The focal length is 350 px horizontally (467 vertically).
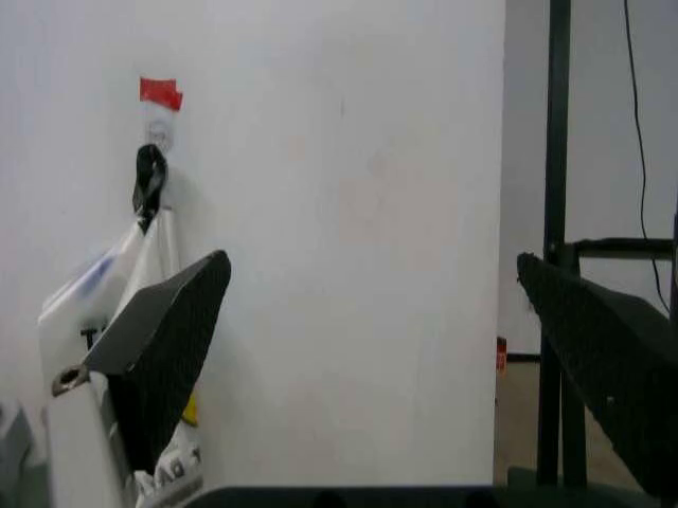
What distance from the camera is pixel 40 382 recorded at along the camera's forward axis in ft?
1.547

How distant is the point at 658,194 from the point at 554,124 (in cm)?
33.1

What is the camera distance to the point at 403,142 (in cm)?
50.8

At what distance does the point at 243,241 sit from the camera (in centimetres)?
49.1

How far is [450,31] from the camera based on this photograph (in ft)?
1.688

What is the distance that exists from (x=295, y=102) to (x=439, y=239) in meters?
0.259

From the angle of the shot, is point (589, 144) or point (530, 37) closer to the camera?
point (589, 144)

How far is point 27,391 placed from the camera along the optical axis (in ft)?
1.538

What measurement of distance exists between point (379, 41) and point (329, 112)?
10.9cm

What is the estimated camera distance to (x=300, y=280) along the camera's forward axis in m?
0.496

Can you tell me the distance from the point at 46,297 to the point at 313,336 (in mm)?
370

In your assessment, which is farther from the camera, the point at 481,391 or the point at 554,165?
the point at 554,165

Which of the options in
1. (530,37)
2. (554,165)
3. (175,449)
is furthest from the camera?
(530,37)

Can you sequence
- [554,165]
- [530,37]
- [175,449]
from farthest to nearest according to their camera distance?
[530,37] > [554,165] > [175,449]

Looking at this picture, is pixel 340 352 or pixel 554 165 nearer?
pixel 340 352

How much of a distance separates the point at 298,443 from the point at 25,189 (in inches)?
18.14

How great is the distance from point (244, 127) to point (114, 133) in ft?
0.588

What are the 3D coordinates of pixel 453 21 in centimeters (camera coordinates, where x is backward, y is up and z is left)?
(-51.5, 26.6, -17.6)

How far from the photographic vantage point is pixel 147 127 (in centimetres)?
48.0

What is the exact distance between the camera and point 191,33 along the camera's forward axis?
0.487 m

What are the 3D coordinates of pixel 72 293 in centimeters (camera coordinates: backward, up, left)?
(-44.7, -3.5, 34.6)

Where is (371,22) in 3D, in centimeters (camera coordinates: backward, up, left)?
(-50.6, 25.9, -5.1)

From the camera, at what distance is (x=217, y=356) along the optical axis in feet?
1.599
